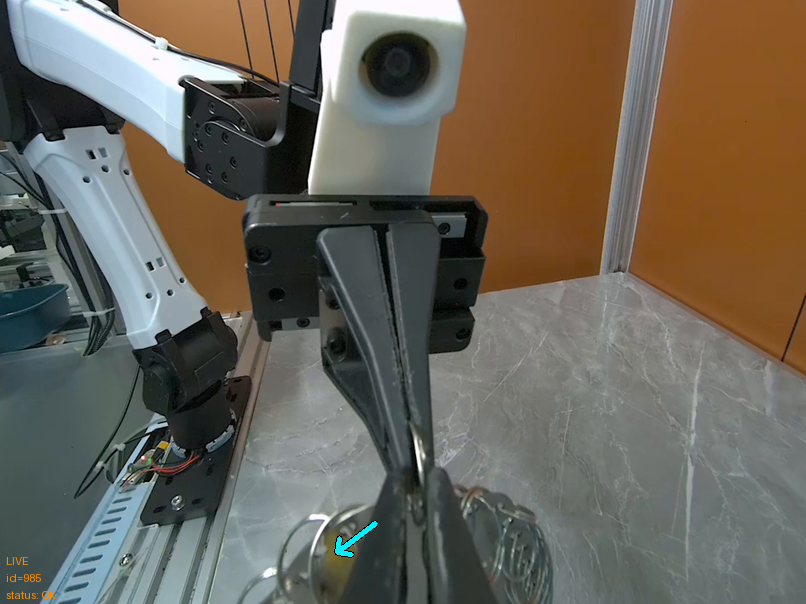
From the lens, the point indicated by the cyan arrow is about 18.7 centimeters away.
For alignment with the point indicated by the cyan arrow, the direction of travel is left.
